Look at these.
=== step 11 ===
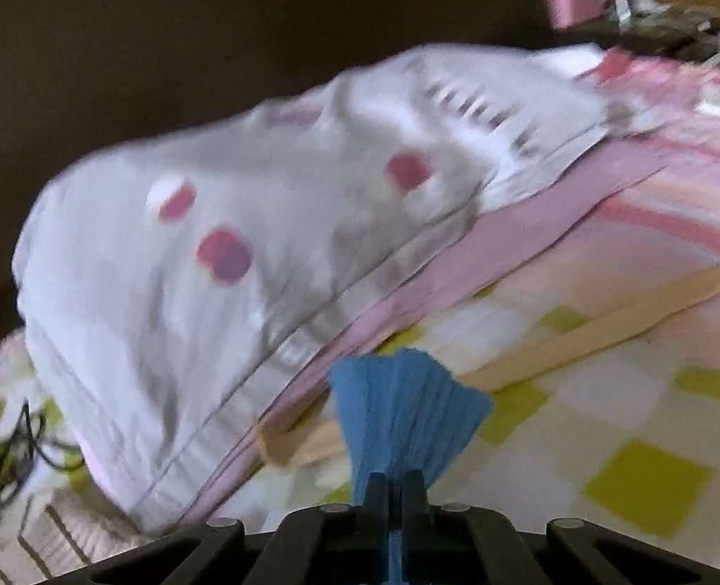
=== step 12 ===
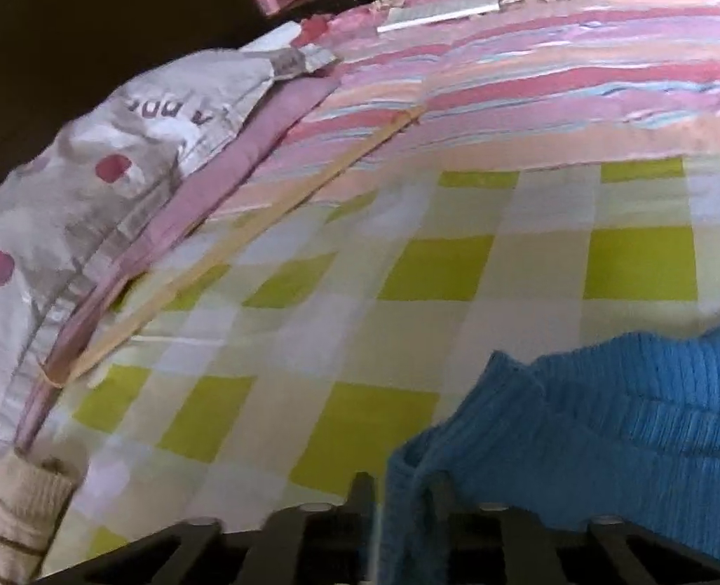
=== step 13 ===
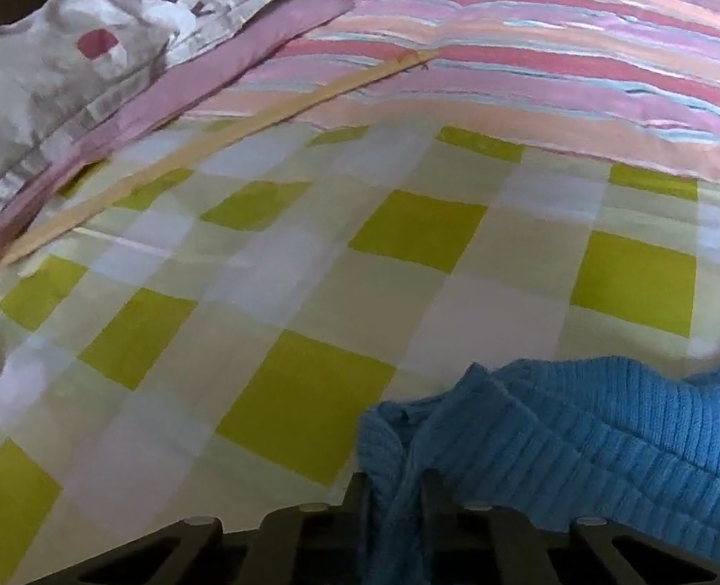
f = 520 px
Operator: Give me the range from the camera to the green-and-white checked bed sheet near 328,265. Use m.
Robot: ~0.257 m.
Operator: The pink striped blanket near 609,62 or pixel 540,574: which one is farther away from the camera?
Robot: The pink striped blanket near 609,62.
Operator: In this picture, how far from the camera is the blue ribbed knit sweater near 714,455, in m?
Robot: ~0.140 m.
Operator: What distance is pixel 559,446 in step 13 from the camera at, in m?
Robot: ~0.139 m.
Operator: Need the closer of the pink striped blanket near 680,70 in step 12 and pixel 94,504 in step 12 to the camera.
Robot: Pixel 94,504 in step 12.
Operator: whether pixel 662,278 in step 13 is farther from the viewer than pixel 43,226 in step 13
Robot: No.
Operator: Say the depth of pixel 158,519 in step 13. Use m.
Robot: ~0.177 m.
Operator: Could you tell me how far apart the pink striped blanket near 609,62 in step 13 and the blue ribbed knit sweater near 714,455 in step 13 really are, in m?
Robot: ~0.397 m.
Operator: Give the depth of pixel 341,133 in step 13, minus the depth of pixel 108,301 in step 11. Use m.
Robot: 0.058 m.
